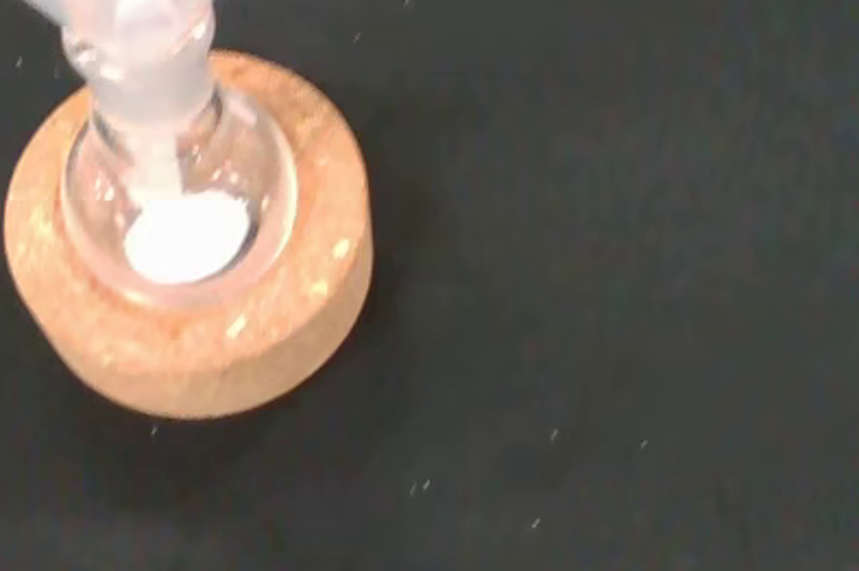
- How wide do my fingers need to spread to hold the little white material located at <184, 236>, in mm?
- roughly 17 mm
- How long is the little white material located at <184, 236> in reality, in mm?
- roughly 26 mm
